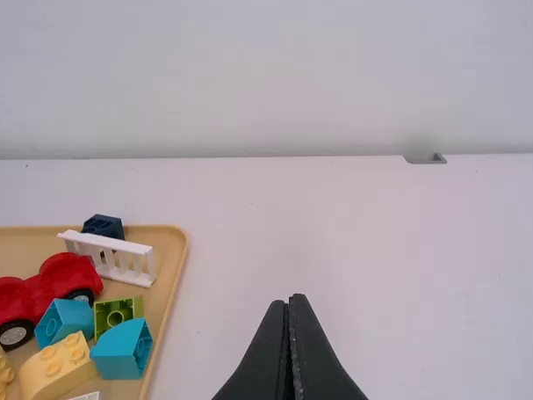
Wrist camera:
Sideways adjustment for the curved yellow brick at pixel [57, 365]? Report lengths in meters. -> Maybe 0.168 m to the left.
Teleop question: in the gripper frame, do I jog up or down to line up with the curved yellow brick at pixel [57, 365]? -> It's down.
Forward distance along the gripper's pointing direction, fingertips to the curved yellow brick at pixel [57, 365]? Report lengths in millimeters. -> 97 mm.
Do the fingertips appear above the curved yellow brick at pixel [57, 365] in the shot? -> Yes.
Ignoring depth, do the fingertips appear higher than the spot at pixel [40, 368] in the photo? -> Yes.
